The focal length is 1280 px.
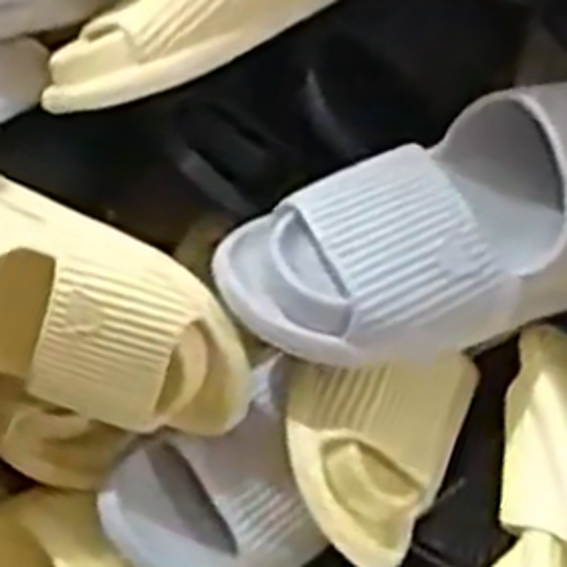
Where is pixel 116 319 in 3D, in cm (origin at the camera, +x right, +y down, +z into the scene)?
(-9.3, 2.0, 71.0)

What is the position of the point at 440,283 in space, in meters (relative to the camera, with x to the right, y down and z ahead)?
(0.085, -0.001, 0.708)

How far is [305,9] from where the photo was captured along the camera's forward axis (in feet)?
2.53

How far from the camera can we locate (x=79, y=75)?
72.5cm

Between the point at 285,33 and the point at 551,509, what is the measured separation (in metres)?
0.31

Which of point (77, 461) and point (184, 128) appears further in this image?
point (77, 461)

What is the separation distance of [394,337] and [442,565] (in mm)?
147

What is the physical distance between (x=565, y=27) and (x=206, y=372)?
325 mm

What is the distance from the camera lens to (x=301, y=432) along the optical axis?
73.6cm

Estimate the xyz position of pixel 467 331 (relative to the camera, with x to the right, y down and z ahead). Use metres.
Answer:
(0.099, 0.026, 0.714)

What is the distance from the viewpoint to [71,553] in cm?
80.0

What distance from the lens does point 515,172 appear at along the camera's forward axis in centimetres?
76.4

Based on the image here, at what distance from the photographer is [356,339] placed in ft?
2.29

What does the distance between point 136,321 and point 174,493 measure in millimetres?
125

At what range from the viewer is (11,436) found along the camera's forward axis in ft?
2.67

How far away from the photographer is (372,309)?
0.70 m

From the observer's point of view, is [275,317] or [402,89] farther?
[402,89]

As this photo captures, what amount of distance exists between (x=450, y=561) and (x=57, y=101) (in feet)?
1.13

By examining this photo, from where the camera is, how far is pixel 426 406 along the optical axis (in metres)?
0.77

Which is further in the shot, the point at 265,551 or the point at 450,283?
the point at 265,551

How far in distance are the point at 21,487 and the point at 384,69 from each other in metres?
0.36
